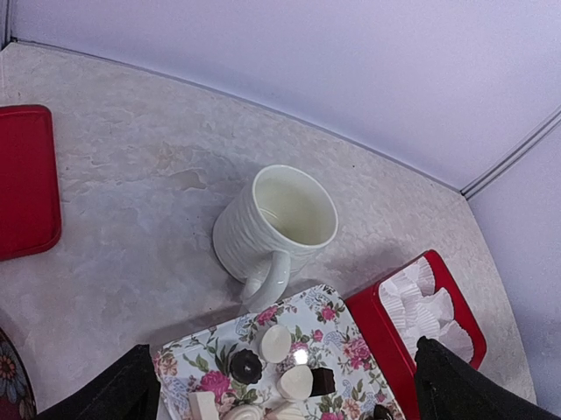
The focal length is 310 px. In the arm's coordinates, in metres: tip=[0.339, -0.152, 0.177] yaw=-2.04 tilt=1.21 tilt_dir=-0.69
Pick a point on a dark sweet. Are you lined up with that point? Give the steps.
Dark sweet: at (246, 367)
Spot straight below the gripper: (179, 394)
Error right in the picture ≈ 0.050 m
Error up in the picture ≈ 0.029 m
Picture right, in the arm's axes = (cos(yaw), sin(yaw)) = (cos(-2.04), sin(-2.04)) = (-0.452, -0.892)
Picture up, in the arm's axes = (-sin(yaw), cos(yaw)) = (0.892, -0.452)
Move = error right × picture right + error up × picture up = 0.050 × (-0.452, -0.892) + 0.029 × (0.892, -0.452) = (0.003, -0.058) m
Target = tip + move = (0.339, -0.152) + (0.003, -0.058) = (0.342, -0.210) m
Length of the move = √(0.003² + (-0.058)²) = 0.058 m
Lined up (within 0.02 m)? 0.058 ≥ 0.02, so no
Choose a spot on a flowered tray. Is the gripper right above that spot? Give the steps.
Flowered tray: at (191, 363)
Spot straight below the gripper: (179, 394)
Error right in the picture ≈ 0.008 m
Error up in the picture ≈ 0.028 m
Picture right, in the arm's axes = (cos(yaw), sin(yaw)) = (cos(-2.04), sin(-2.04)) = (-0.452, -0.892)
Picture up, in the arm's axes = (-sin(yaw), cos(yaw)) = (0.892, -0.452)
Move = error right × picture right + error up × picture up = 0.008 × (-0.452, -0.892) + 0.028 × (0.892, -0.452) = (0.021, -0.020) m
Target = tip + move = (0.339, -0.152) + (0.021, -0.020) = (0.360, -0.172) m
Length of the move = √(0.021² + (-0.020)²) = 0.029 m
Lined up (within 0.02 m)? 0.029 ≥ 0.02, so no
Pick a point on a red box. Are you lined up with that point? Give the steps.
Red box: at (394, 360)
Spot straight below the gripper: (179, 394)
Error right in the picture ≈ 0.207 m
Error up in the picture ≈ 0.039 m
Picture right, in the arm's axes = (cos(yaw), sin(yaw)) = (cos(-2.04), sin(-2.04)) = (-0.452, -0.892)
Picture up, in the arm's axes = (-sin(yaw), cos(yaw)) = (0.892, -0.452)
Move = error right × picture right + error up × picture up = 0.207 × (-0.452, -0.892) + 0.039 × (0.892, -0.452) = (-0.059, -0.202) m
Target = tip + move = (0.339, -0.152) + (-0.059, -0.202) = (0.280, -0.354) m
Length of the move = √((-0.059)² + (-0.202)²) = 0.210 m
Lined up (within 0.02 m)? 0.210 ≥ 0.02, so no
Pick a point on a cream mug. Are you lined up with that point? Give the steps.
Cream mug: at (259, 219)
Spot straight below the gripper: (179, 394)
Error right in the picture ≈ 0.029 m
Error up in the picture ≈ 0.131 m
Picture right, in the arm's axes = (cos(yaw), sin(yaw)) = (cos(-2.04), sin(-2.04)) = (-0.452, -0.892)
Picture up, in the arm's axes = (-sin(yaw), cos(yaw)) = (0.892, -0.452)
Move = error right × picture right + error up × picture up = 0.029 × (-0.452, -0.892) + 0.131 × (0.892, -0.452) = (0.104, -0.085) m
Target = tip + move = (0.339, -0.152) + (0.104, -0.085) = (0.443, -0.237) m
Length of the move = √(0.104² + (-0.085)²) = 0.134 m
Lined up (within 0.02 m)? 0.134 ≥ 0.02, so no
